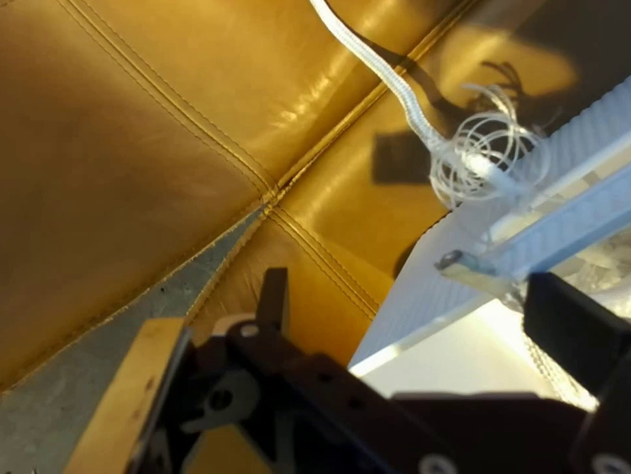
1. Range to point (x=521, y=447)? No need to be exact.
about 3 inches
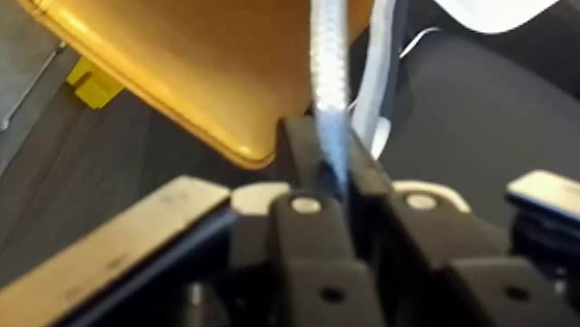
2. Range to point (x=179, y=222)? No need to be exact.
about 5 inches
